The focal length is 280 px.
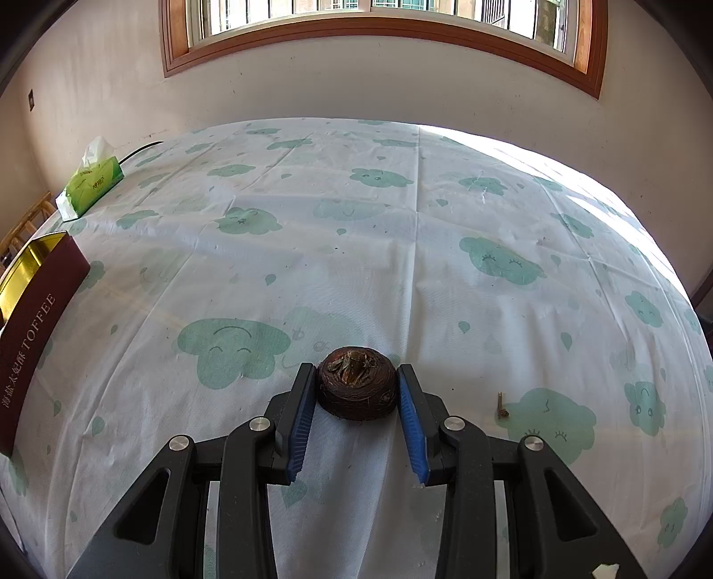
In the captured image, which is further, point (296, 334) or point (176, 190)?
point (176, 190)

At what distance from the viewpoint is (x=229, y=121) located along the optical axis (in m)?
0.756

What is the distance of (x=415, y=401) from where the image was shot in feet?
0.295

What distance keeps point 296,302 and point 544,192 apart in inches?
13.43

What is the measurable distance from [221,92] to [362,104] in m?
0.515

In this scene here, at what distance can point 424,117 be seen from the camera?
66.3cm

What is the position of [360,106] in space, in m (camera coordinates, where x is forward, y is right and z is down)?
(0.677, 0.018, -0.595)

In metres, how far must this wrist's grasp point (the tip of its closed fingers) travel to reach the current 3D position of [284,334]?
0.045

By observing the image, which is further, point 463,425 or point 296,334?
point 296,334

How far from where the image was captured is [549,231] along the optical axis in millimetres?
216

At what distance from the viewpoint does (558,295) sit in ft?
0.529

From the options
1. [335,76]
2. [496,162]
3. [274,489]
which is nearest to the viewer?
[274,489]

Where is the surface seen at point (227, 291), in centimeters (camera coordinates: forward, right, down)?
(16.2, -8.2, -0.7)

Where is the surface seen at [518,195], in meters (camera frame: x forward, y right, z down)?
(0.259, 0.189, -0.124)

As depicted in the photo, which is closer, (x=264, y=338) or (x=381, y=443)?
(x=381, y=443)

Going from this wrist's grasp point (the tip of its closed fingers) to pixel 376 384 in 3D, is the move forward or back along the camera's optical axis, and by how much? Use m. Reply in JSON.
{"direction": "back", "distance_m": 0.024}

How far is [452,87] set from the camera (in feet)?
1.871

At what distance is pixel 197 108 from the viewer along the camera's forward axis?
0.715m

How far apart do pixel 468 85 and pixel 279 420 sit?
0.888 m

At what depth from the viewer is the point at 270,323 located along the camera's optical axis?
14.7cm

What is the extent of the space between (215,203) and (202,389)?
193mm

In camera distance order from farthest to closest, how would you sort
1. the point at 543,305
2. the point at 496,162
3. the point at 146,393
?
the point at 496,162 → the point at 543,305 → the point at 146,393

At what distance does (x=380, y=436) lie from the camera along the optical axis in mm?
109

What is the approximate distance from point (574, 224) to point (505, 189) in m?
0.095

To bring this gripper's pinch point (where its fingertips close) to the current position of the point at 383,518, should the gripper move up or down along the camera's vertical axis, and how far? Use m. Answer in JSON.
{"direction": "down", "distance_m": 0.051}

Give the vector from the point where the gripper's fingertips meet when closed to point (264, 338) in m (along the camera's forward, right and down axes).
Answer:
(0.011, -0.050, -0.017)

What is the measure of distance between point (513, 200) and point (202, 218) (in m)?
0.316
